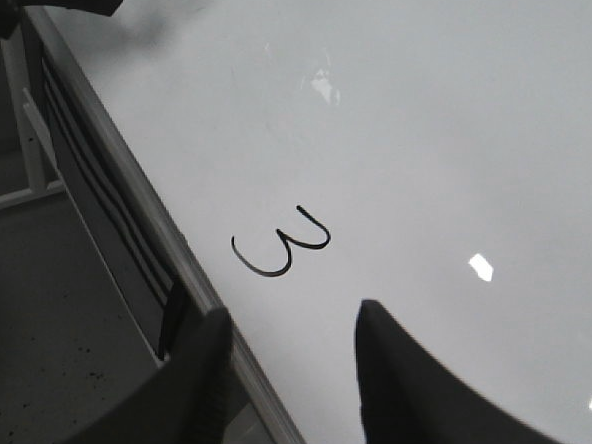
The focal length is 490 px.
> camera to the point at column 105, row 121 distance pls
43.9cm
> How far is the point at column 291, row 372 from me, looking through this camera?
35.0cm
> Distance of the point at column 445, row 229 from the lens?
30.0cm
